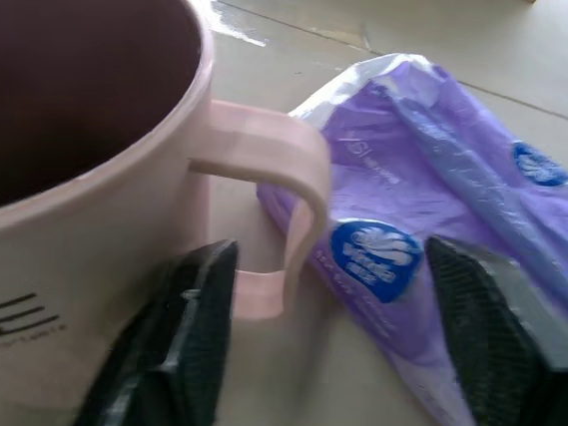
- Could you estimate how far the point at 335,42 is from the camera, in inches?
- 9.0 inches
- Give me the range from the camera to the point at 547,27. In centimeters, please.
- 30.3 centimeters
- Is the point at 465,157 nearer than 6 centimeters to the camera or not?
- no
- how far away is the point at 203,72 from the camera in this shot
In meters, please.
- 0.071 meters
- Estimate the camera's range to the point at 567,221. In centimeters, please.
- 13.8 centimeters
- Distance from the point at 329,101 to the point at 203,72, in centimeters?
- 9.4 centimeters
